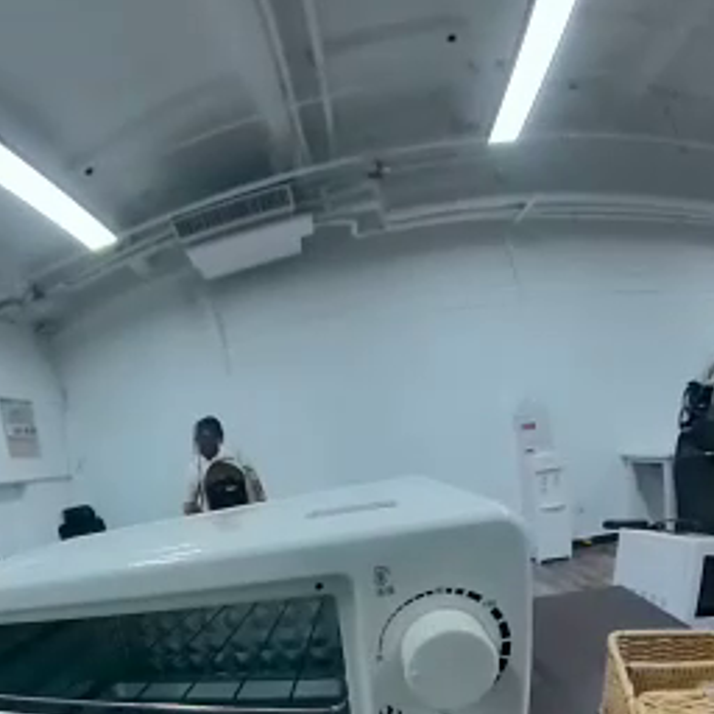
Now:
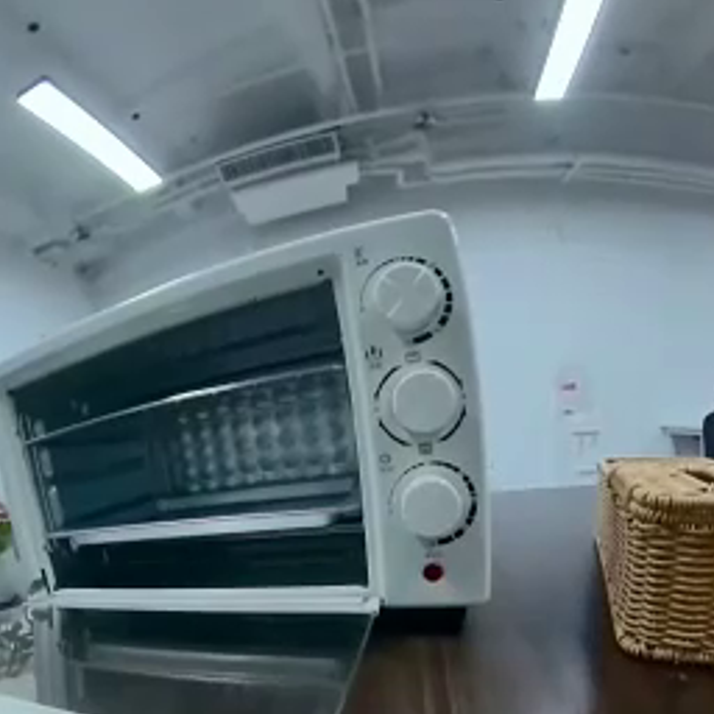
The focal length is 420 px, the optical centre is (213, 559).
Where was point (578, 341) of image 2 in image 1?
[536, 380]
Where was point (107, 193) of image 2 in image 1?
[61, 252]
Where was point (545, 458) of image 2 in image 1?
[511, 498]
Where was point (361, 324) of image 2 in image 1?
[378, 680]
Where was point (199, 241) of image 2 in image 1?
[155, 297]
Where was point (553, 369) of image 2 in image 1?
[513, 408]
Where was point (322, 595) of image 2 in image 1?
out of view
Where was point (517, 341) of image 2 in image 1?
[476, 384]
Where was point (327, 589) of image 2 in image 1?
out of view
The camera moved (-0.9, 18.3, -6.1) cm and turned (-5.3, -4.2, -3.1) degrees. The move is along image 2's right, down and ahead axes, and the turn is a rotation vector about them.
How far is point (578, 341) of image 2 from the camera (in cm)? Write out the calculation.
Same point in image 1: (536, 380)
Lens distortion: too large to triangulate
Depth by eye ≈ 245.0 cm
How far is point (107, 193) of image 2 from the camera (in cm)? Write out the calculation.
Same point in image 1: (61, 252)
Lens distortion: too large to triangulate
Depth by eye ≈ 270.5 cm
